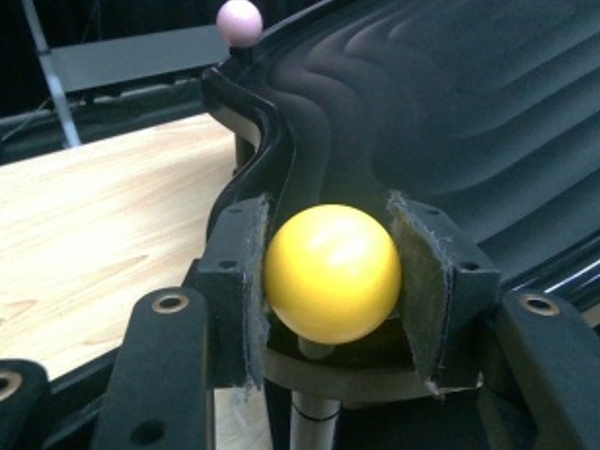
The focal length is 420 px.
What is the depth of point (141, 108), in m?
1.937
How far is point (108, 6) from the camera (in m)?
1.603
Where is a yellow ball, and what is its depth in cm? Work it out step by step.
Location: (332, 273)
Opposite edges: (332, 205), (332, 345)
Span in the image = 345 − 205 = 140 px
Actual span ≈ 3.0 cm
Depth = focal length × actual span ÷ span in the image = 420 × 3.0 ÷ 140 = 9.0 cm
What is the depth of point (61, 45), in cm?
151.7
